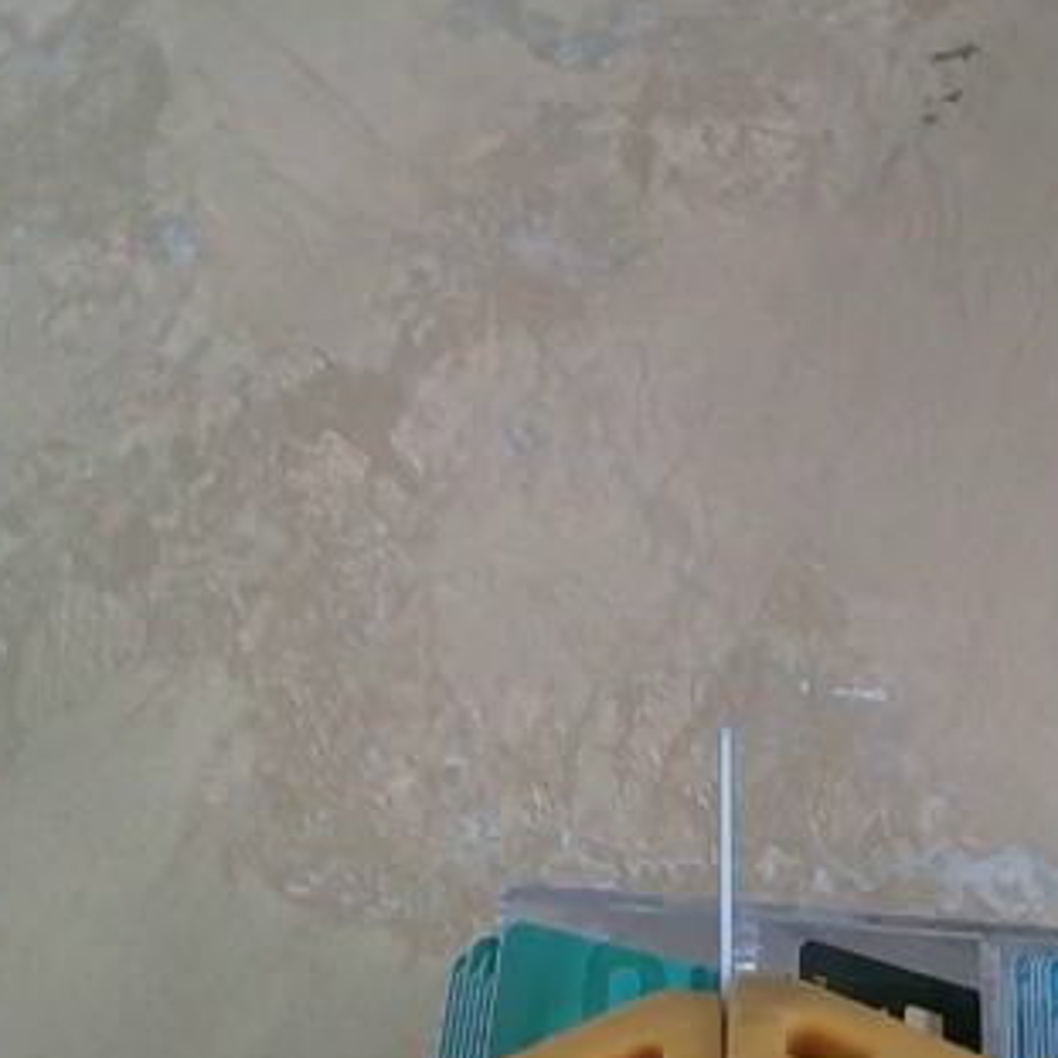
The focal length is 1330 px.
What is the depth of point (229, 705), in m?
0.274
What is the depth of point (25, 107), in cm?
38.1
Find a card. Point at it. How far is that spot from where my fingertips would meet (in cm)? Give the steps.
Where the fingertips would meet: pixel (715, 1040), depth ≈ 9.4 cm
Card: pixel (927, 998), depth ≈ 18.4 cm
Ahead = object depth - fingertip depth = 18.4 - 9.4 = 9.0 cm
Right of the fingertips ≈ 3.0 cm
Down from the fingertips ≈ 2.7 cm
Straight-line distance = sqrt(ahead^2 + right^2 + down^2) = sqrt(9.0^2 + 3.0^2 + 2.7^2) = 9.9 cm
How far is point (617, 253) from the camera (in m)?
0.324
